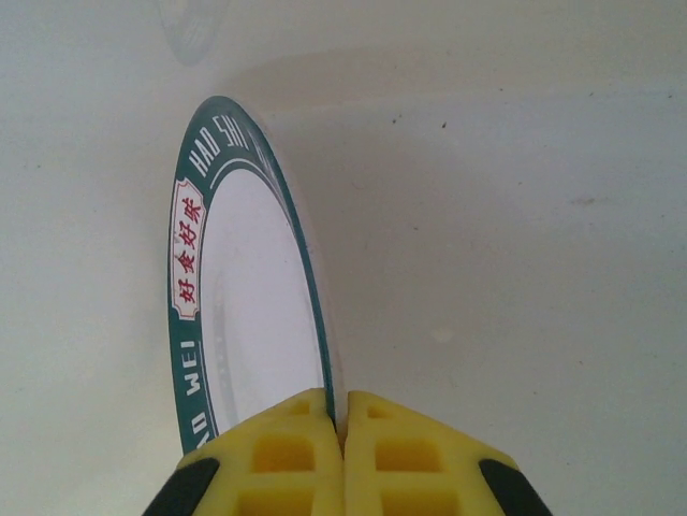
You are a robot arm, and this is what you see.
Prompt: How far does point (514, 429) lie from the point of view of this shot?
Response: approximately 165 millimeters

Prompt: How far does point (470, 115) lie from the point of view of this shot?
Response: approximately 153 millimeters

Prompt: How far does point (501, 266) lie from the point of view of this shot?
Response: approximately 155 millimeters

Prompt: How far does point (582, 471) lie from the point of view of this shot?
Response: approximately 156 millimeters

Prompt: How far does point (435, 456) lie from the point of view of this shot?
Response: approximately 69 millimeters

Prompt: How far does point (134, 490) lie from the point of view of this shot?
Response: approximately 203 millimeters

